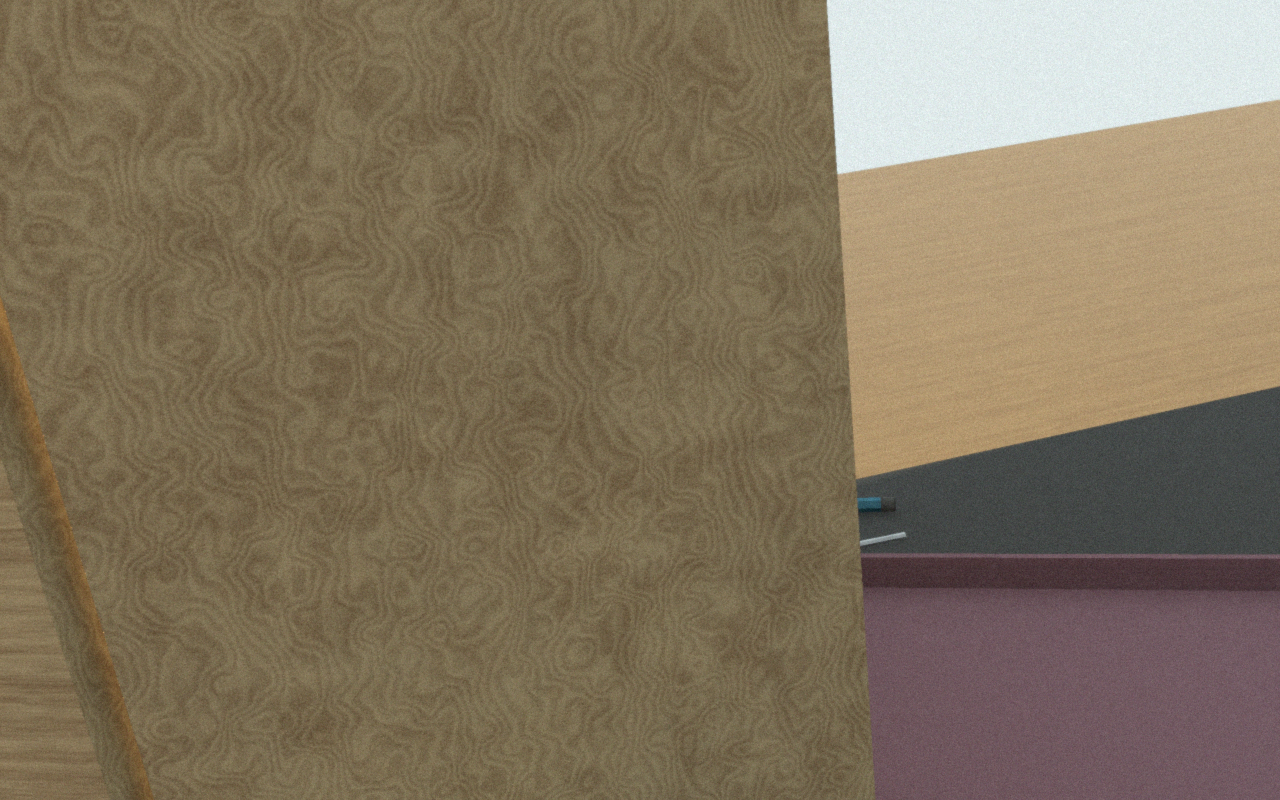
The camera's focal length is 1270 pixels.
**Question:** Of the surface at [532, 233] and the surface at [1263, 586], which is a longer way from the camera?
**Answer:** The surface at [1263, 586].

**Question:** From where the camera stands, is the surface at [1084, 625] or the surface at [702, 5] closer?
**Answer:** The surface at [702, 5].

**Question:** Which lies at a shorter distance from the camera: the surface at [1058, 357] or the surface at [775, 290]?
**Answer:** The surface at [775, 290].

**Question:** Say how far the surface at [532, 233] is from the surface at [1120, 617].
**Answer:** Approx. 47.0 cm.

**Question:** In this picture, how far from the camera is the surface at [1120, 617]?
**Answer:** Approx. 64.9 cm.

